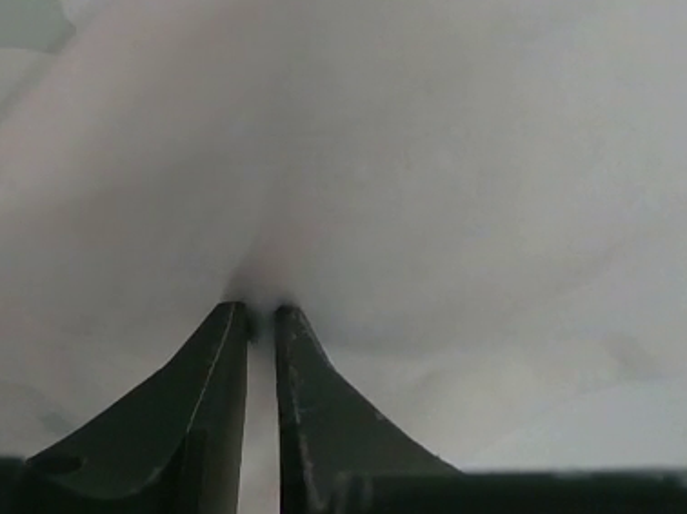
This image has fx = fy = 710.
Input: What's the range from the camera to point column 68, row 109 (cm)? Round it.
Output: 13 cm or so.
Input: is the camera less than 5.7 cm away from point column 422, row 244
Reply YES or NO.
Output: NO
Input: How far does point column 455, row 231 lie from the point of view of this shot (cm)? Round it.
Output: Roughly 14 cm from the viewpoint.
Input: What depth does the camera see point column 278, row 367 at (cm)? Round it.
Output: It's roughly 10 cm from the lens.
Input: Taking depth into account, what's the distance between point column 422, row 244 and point column 68, row 109 (cm)? Round it.
Output: Just about 7 cm.
Input: what is distance between point column 278, row 367 and point column 647, row 231
(Unit: cm) Round it.
Output: That's roughly 8 cm.
Input: From this vantage point, how far off is point column 647, row 231 (cm)? Round it.
Output: It's 14 cm away.
